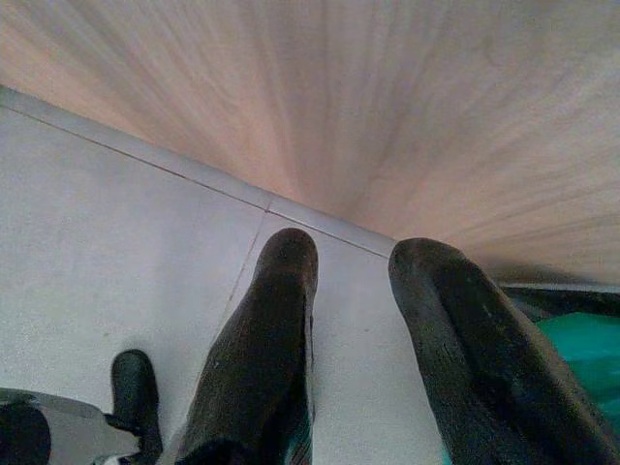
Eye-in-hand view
Query: Tell me the distance from the viewpoint to the spot at (71, 243). (Unit: mm) Just the number.
Result: 661
Query: What's the straight distance from the spot at (104, 310) over to the spot at (95, 366)? (Unit: mm) Just the number.
Result: 91
Query: How far back from the lens is the spot at (201, 184)? (Unit: mm) Just the number.
Result: 667
Query: Estimate the distance from the camera to the spot at (104, 310). (Unit: mm) Just the number.
Result: 644
Query: Which is closer: the spot at (163, 191), the spot at (497, 174)?
Result: spot at (497, 174)
Query: Next, the distance between the spot at (71, 243) and the spot at (163, 191). (Unit: mm) Just the number.
Result: 181
